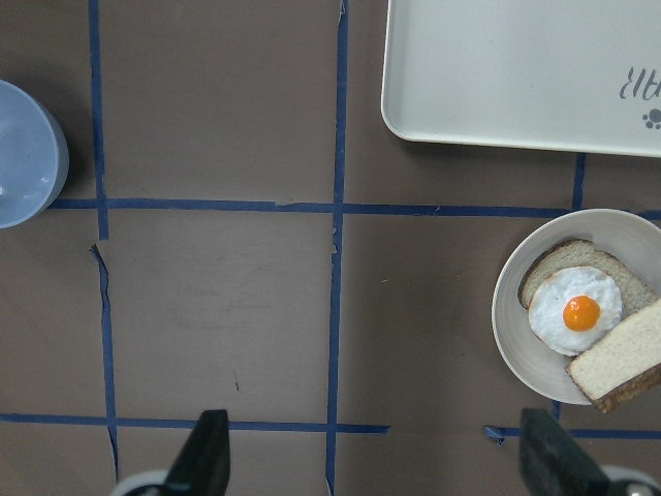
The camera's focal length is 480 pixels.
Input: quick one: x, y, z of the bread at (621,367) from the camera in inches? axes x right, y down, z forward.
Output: [10.4, 4.2, 17.2]
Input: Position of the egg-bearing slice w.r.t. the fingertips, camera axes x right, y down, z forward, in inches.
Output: [8.8, 0.0, 12.1]
